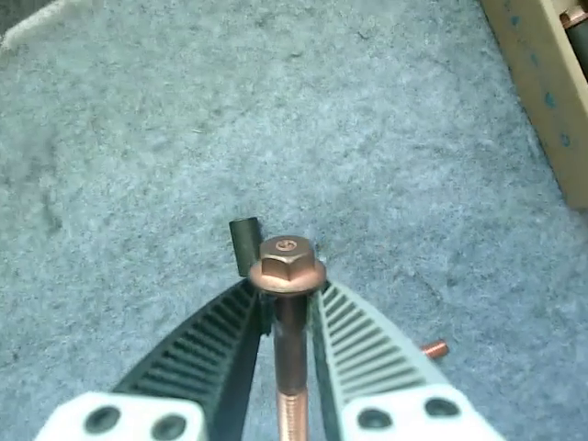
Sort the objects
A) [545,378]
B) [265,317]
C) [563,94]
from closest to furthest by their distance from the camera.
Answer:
[265,317]
[563,94]
[545,378]

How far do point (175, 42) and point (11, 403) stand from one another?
26.4 centimetres

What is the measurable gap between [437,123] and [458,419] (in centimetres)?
20.6

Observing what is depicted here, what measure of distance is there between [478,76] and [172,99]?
18.7 centimetres

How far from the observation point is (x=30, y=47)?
0.907ft

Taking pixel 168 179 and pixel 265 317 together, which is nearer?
pixel 265 317

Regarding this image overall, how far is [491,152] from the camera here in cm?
24.2

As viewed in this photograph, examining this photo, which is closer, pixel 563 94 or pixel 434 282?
pixel 563 94

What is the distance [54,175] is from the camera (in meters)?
0.27

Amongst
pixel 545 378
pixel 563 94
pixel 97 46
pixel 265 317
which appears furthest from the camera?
pixel 97 46

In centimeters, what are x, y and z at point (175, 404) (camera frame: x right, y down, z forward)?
(-2.1, 3.3, 7.5)

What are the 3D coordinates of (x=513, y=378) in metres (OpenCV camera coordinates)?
(0.127, 0.093, 0.241)

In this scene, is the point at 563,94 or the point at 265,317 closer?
the point at 265,317

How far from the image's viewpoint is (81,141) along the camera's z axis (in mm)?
272

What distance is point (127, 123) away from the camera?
0.880ft

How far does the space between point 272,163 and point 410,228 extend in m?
0.09

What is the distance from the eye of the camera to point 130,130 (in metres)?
0.27

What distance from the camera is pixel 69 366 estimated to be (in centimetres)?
27.3

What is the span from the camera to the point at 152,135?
266 mm

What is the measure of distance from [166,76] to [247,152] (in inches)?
2.85

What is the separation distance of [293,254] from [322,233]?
14.4cm

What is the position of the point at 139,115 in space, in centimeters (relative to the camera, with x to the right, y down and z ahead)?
(-10.0, -6.7, 26.7)

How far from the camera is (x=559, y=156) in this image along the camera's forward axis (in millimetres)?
227
